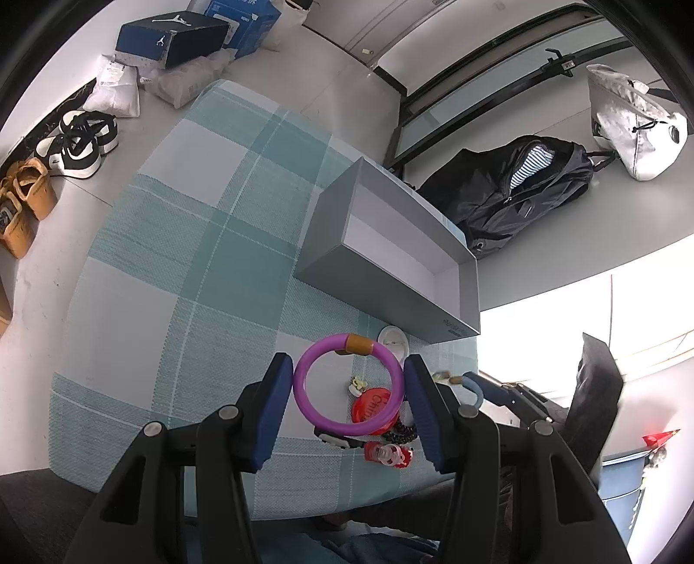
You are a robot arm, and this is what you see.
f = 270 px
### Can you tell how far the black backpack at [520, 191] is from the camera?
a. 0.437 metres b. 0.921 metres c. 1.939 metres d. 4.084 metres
a

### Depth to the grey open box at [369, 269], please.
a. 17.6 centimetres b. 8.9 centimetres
a

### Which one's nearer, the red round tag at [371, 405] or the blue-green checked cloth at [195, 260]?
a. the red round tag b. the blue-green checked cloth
b

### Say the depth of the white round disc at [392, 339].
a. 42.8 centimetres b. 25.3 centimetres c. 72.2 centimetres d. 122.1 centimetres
b

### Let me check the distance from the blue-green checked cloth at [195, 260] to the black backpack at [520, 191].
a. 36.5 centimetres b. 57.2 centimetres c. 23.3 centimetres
b

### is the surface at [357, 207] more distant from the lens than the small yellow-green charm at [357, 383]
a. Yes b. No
a

